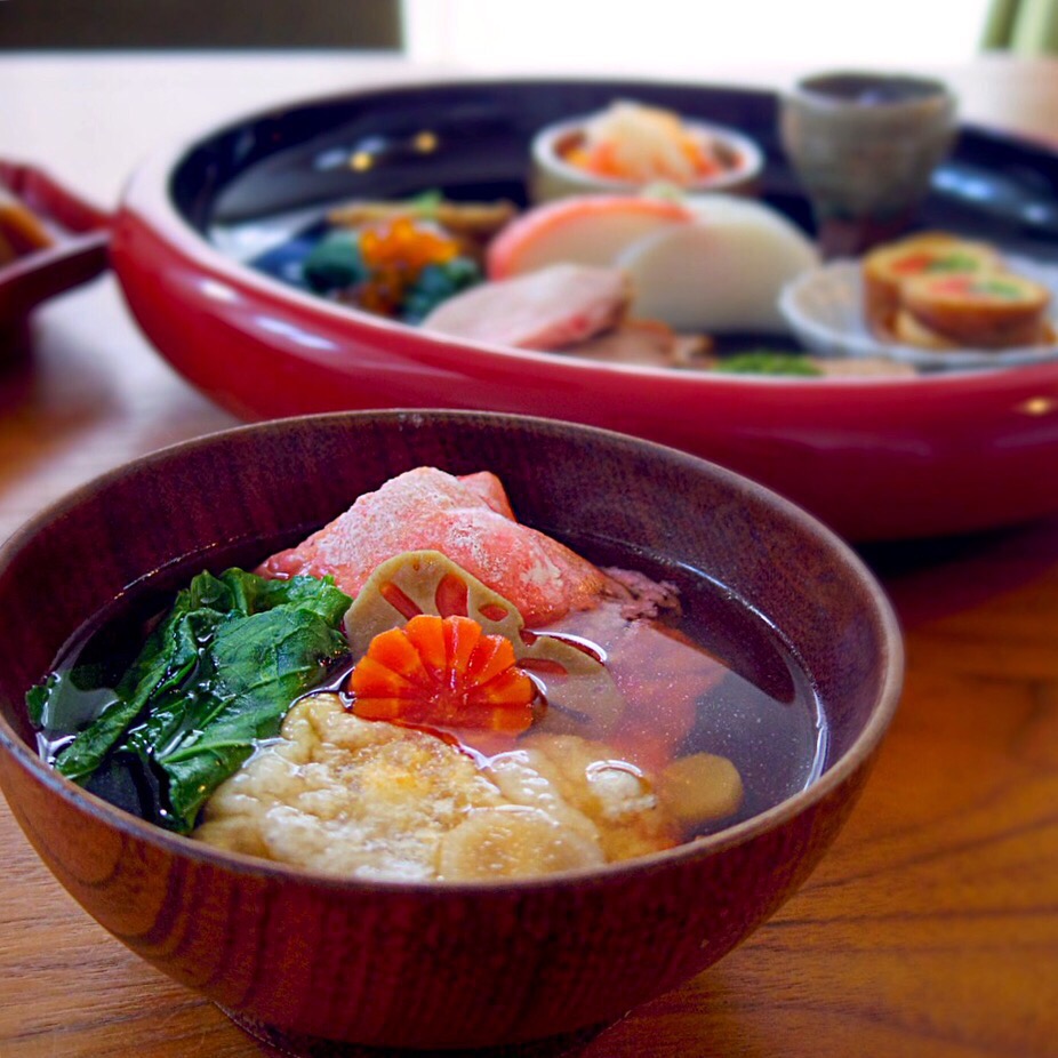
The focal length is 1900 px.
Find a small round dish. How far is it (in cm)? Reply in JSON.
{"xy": [590, 183], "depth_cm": 52.6}
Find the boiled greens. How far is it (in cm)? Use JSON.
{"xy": [202, 688], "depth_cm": 27.0}
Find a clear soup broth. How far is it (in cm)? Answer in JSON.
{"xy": [650, 665], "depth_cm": 29.2}
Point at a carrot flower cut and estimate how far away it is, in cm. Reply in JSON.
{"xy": [443, 678], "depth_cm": 26.7}
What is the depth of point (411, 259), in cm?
45.8
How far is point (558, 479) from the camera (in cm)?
30.5
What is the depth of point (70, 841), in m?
0.228
